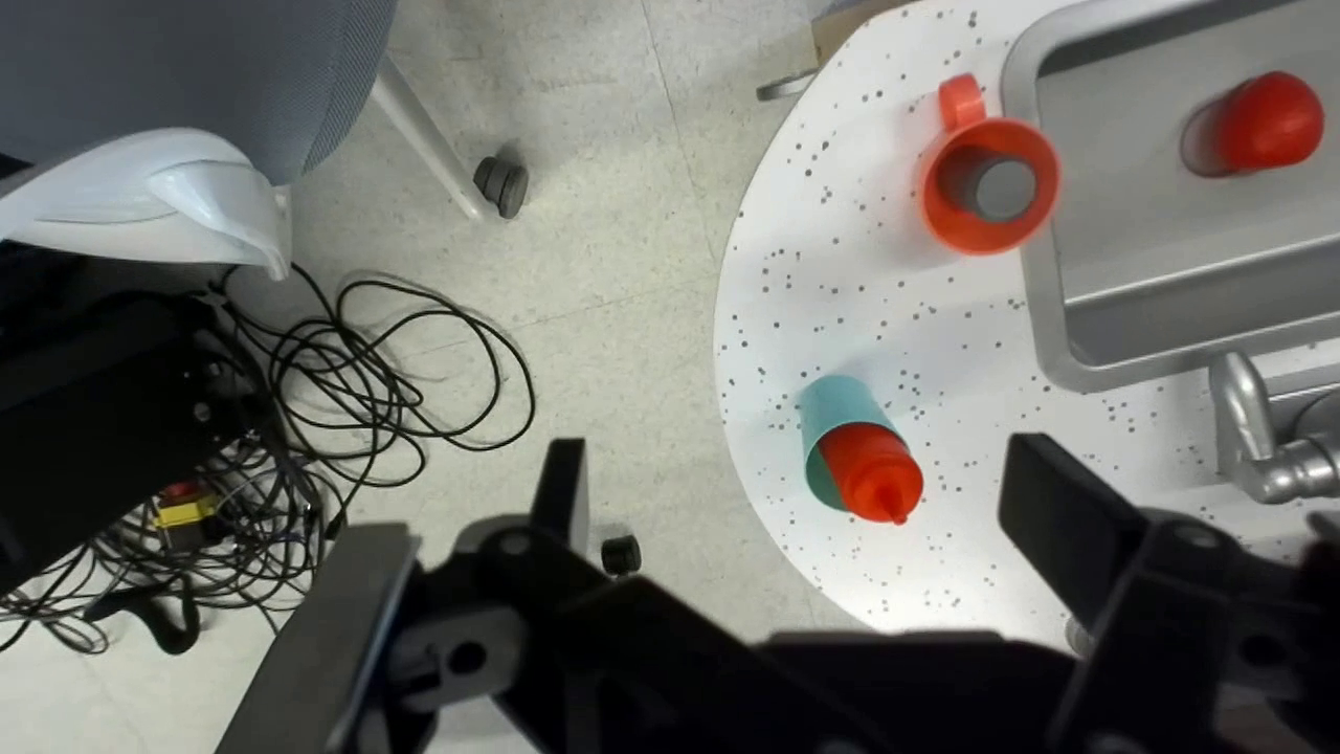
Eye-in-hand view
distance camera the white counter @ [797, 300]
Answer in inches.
15.2 in
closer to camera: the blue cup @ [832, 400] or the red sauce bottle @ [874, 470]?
the red sauce bottle
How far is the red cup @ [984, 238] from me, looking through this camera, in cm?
33.1 cm
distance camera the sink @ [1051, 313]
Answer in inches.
14.8 in
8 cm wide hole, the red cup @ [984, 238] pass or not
yes
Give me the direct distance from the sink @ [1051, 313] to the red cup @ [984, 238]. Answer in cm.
7.5 cm
